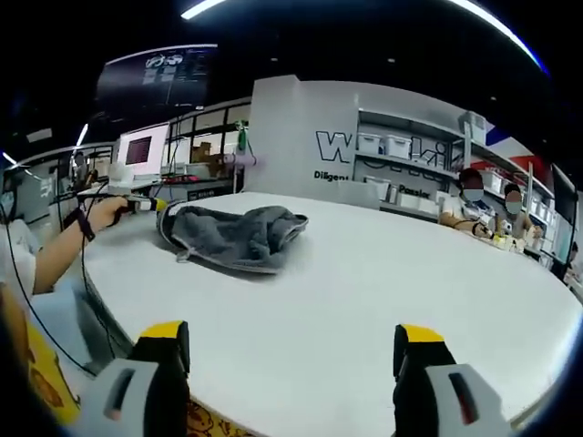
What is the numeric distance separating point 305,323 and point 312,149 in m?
2.84

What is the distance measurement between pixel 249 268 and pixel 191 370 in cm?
17.7

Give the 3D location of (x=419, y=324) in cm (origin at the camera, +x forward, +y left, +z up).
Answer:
(19.9, -17.3, -12.2)

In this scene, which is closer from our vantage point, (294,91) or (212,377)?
(212,377)

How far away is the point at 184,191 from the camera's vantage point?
6.798 ft

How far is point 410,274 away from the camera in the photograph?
34.1cm

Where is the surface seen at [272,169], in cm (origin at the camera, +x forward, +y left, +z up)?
(286.3, 31.0, 102.0)

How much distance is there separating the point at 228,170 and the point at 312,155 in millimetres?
1363

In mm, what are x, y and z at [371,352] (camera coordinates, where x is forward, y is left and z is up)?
(165, -84, -126)

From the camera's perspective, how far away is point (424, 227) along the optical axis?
2.722ft

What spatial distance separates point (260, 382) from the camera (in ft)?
0.42

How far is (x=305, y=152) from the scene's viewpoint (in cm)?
271.3

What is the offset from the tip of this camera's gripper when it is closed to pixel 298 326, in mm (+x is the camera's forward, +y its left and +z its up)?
(77, 5, -51)

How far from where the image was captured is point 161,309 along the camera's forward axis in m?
0.19

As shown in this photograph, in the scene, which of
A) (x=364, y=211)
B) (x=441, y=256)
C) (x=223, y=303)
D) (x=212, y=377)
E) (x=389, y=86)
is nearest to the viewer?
(x=212, y=377)

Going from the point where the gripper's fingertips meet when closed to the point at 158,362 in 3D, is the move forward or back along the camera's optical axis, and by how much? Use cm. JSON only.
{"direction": "back", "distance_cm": 7.5}

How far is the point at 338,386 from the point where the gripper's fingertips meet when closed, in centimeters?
8.5

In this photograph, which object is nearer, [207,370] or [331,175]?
[207,370]

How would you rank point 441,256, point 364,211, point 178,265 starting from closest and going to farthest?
point 178,265, point 441,256, point 364,211

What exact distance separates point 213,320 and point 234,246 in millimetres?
161

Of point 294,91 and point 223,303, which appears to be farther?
point 294,91

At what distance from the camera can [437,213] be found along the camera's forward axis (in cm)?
182.2

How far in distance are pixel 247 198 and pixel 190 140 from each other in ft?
13.51

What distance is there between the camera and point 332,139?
2.55 metres

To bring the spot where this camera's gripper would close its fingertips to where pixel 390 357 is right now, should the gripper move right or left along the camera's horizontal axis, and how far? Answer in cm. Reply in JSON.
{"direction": "right", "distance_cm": 9.3}

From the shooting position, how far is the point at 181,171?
256.3cm

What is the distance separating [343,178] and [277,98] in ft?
5.50
